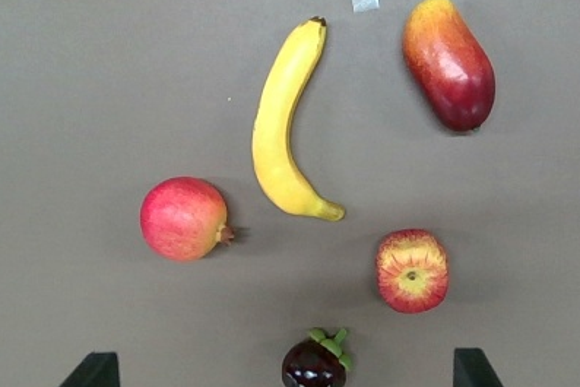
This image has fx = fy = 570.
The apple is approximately 6.4 cm in width.
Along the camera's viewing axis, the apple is 49.0 cm out.
